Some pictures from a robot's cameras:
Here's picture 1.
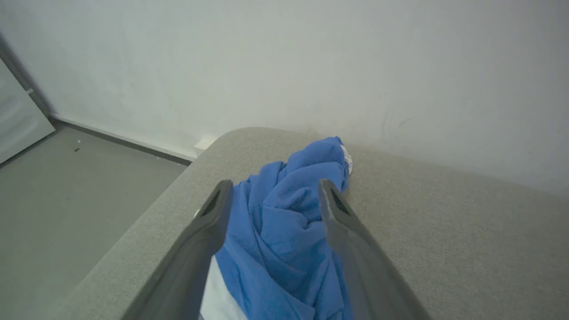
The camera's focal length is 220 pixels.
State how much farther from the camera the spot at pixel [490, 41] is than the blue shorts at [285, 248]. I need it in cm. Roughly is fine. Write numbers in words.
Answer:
thirteen centimetres
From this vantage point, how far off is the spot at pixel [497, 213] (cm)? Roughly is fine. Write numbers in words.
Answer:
twenty-six centimetres
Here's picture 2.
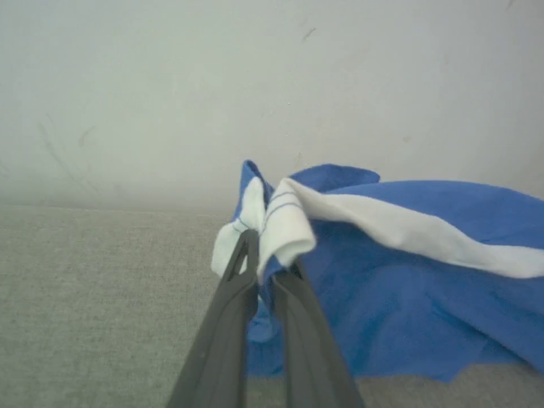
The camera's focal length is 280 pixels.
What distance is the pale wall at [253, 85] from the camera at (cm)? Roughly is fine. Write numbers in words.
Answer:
twenty-six centimetres
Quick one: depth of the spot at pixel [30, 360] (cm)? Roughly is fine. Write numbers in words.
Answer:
thirteen centimetres
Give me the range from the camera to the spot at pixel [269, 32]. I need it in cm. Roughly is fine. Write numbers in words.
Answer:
twenty-three centimetres
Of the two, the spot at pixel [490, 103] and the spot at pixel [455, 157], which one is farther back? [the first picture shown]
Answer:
the spot at pixel [455, 157]
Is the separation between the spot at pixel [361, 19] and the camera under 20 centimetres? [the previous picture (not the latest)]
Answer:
no
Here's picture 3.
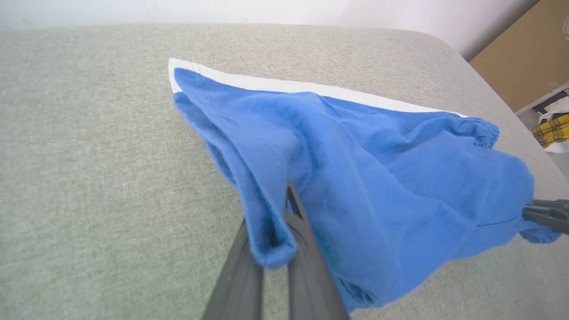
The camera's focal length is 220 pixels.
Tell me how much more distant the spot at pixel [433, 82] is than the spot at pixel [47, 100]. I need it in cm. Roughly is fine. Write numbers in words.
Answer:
sixteen centimetres
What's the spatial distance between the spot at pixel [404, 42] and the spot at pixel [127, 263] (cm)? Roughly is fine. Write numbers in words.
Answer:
forty-six centimetres
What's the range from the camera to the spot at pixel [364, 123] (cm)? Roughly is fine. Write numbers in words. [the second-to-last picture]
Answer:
thirty centimetres
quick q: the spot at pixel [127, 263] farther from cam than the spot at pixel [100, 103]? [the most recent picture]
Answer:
no
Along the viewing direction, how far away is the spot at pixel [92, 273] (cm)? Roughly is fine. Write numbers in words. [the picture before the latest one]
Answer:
seventeen centimetres
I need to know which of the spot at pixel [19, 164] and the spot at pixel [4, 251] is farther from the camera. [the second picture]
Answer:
the spot at pixel [19, 164]
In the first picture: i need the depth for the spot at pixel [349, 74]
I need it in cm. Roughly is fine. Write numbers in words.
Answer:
forty-two centimetres
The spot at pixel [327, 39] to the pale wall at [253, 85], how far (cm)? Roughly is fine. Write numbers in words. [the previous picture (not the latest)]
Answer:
eight centimetres
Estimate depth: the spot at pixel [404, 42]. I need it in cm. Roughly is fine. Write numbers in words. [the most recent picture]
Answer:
thirty-seven centimetres
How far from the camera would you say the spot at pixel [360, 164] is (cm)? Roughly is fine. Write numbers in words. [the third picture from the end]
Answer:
thirty-five centimetres
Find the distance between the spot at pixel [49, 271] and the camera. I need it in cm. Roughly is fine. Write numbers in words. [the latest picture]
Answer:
eleven centimetres
